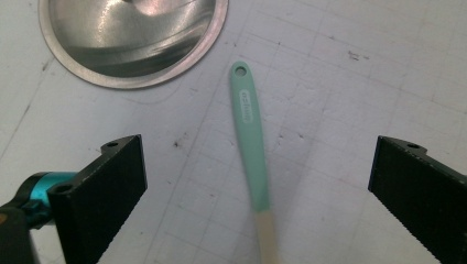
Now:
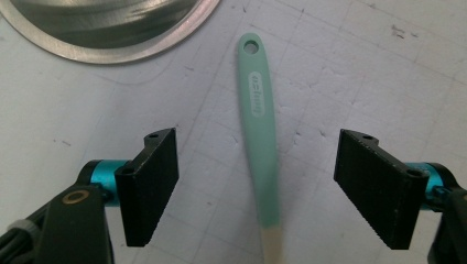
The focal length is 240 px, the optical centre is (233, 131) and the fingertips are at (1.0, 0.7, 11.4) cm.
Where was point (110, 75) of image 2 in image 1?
[133, 97]
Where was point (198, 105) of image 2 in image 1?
[201, 117]
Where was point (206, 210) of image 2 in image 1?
[210, 201]
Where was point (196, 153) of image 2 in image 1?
[201, 155]
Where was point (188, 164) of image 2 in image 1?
[195, 163]
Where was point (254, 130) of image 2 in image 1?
[245, 134]
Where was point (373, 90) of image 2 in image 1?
[338, 100]
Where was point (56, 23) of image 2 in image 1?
[95, 60]
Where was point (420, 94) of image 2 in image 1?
[375, 101]
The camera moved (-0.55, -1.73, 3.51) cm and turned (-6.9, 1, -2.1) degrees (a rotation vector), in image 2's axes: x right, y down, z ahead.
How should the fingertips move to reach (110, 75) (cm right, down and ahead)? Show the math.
Match in image 1: (133, 97)
Lens distortion: small
Without the rotation = (133, 97) rotated by (6.9, -1, 2.1) degrees = (127, 63)
Disparity in x = 127 - 110 = 17 px
Pixels from centre = 127 - 233 = -106 px
Depth = (focal length * move right - pixels from centre * move ahead) / disparity = (240 * (-0.55) - (-106) * 3.51) / 17 = (-132 - (-372.06)) / 17 = 240.06 / 17 = 14.1 cm
Right of the camera = (x - centre x) * depth / focal length = (110 - 233) * 14.1 / 240 = -7.2 cm
Down from the camera = (y - centre y) * depth / focal length = (75 - 131) * 14.1 / 240 = -3.3 cm
From the fingertips = (right, down, depth) - fingertips = (-7.2, -3.3, 14.1) - (1.0, 0.7, 11.4) = (-8.2, -4.0, 2.7) cm
Between the fingers? no
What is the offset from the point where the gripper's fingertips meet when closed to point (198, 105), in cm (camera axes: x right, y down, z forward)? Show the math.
Match in image 1: (201, 117)
Lens distortion: small
Without the rotation = (201, 117) rotated by (6.9, -1, 2.1) degrees = (197, 86)
Disparity in y = 86 - 105 = -19 px
Pixels from centre = 86 - 131 = -45 px
Depth = (focal length * move down - pixels from centre * move ahead) / disparity = (240 * (-1.73) - (-45) * 3.51) / (-19) = (-415.2 - (-157.95)) / (-19) = -257.25 / (-19) = 13.5 cm
Right of the camera = (x - centre x) * depth / focal length = (198 - 233) * 13.5 / 240 = -2.0 cm
Down from the camera = (y - centre y) * depth / focal length = (105 - 131) * 13.5 / 240 = -1.5 cm
From the fingertips = (right, down, depth) - fingertips = (-2.0, -1.5, 13.5) - (1.0, 0.7, 11.4) = (-3.0, -2.2, 2.1) cm
Between the fingers? no
